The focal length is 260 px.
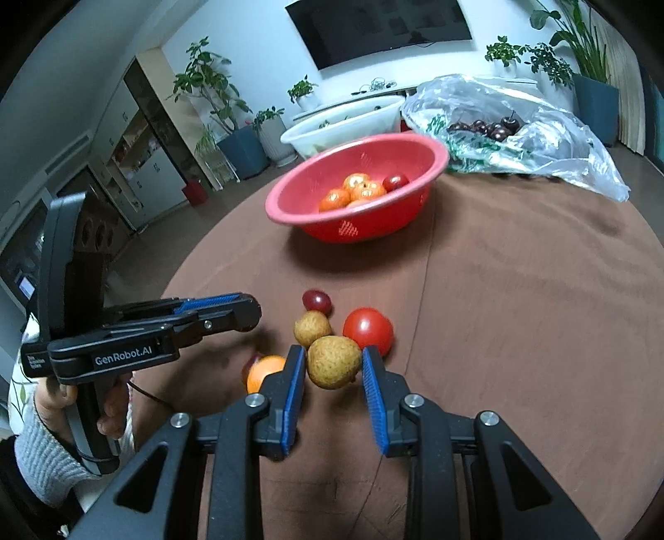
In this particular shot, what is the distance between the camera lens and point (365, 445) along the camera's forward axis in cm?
11.8

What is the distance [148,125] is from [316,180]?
3.520 m

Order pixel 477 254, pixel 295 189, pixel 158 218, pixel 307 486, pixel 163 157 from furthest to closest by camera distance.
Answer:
pixel 158 218 → pixel 163 157 → pixel 295 189 → pixel 477 254 → pixel 307 486

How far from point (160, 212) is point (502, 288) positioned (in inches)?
177.06

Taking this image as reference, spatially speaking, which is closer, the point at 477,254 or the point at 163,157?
the point at 477,254

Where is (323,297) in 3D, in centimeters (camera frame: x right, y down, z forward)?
(-0.8, 0.6, 18.4)

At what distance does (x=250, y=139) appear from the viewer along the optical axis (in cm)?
203.0

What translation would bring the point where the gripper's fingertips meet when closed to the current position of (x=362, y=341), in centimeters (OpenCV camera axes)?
(1.4, -0.8, 0.8)

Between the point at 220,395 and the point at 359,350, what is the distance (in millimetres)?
127

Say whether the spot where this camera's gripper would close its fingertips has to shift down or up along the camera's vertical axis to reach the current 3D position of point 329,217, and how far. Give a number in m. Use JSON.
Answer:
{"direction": "up", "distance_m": 0.086}

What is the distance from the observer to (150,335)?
0.104 m

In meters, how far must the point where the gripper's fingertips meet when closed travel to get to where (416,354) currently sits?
0.050

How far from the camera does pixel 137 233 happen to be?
12.169 feet

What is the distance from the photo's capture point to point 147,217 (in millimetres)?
3525

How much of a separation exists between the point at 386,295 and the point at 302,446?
4.55 inches

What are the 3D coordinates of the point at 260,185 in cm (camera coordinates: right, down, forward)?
(-64.6, -92.4, 208.5)

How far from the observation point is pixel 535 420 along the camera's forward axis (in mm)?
87

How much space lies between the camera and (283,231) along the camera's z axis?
1.019 ft

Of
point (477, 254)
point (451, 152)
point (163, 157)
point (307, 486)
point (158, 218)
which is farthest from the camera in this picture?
point (158, 218)

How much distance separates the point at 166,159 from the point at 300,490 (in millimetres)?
3678

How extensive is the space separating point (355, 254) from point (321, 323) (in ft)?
0.277

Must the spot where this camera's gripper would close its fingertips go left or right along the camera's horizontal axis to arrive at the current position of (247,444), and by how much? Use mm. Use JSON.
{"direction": "left", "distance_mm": 25}

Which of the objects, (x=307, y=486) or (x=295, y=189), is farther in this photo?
(x=295, y=189)

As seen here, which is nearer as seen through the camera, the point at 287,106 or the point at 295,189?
the point at 295,189

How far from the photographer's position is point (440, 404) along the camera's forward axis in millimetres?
117

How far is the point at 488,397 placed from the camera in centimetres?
10.8

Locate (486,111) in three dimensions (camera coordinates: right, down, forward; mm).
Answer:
(218, -253, 250)
